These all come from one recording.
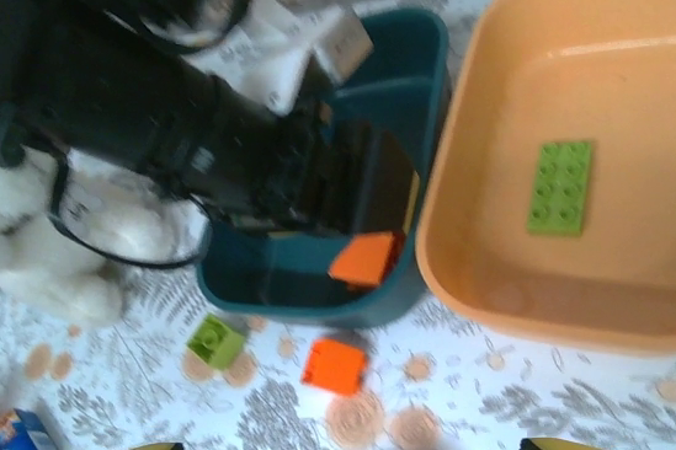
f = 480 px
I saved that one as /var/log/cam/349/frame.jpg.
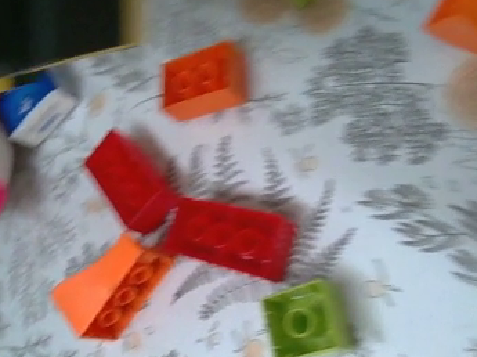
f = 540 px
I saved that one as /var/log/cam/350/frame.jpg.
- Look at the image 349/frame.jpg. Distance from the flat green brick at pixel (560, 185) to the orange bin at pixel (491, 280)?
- Close to 0.074 meters.
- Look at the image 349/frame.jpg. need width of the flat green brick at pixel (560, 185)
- That'd be about 0.033 meters.
